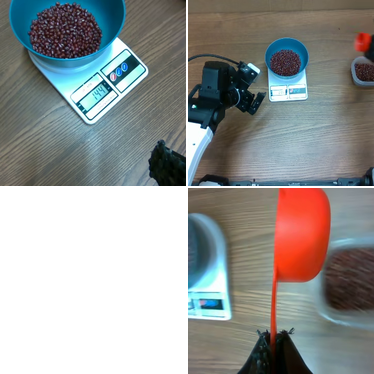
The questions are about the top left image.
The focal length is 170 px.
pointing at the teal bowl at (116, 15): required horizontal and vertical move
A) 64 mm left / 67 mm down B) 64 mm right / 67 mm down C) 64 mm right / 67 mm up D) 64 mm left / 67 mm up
C) 64 mm right / 67 mm up

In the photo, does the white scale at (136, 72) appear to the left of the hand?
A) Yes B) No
B) No

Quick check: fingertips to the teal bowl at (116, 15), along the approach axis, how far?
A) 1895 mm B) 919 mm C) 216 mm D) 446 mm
C) 216 mm

